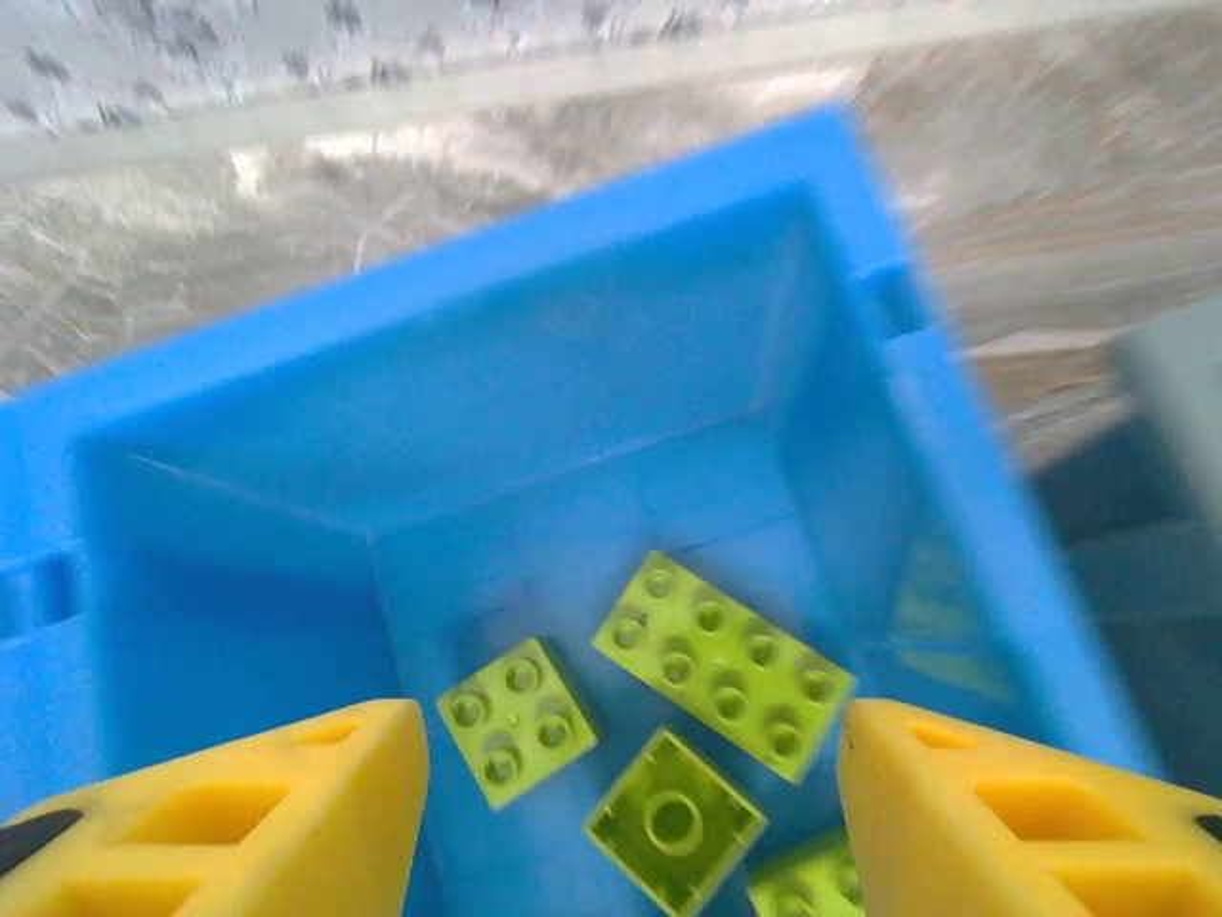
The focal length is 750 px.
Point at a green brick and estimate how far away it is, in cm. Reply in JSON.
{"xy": [676, 631], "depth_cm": 20.1}
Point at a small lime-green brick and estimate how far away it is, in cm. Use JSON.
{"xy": [520, 726], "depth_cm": 19.4}
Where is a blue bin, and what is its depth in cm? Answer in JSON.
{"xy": [302, 507], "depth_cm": 18.8}
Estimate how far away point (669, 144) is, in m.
0.258
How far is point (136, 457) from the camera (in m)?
0.140
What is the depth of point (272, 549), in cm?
17.5
